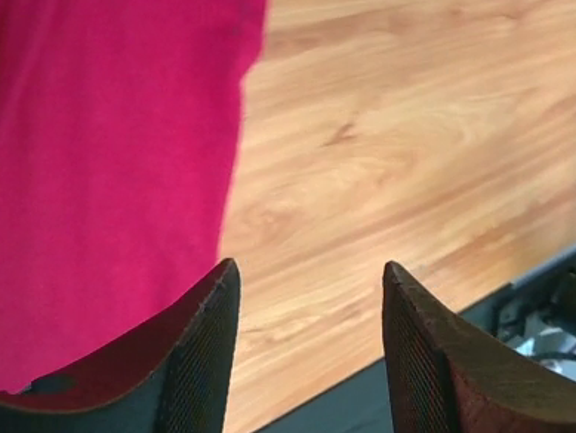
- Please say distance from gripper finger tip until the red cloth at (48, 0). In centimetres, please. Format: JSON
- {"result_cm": 16.6}
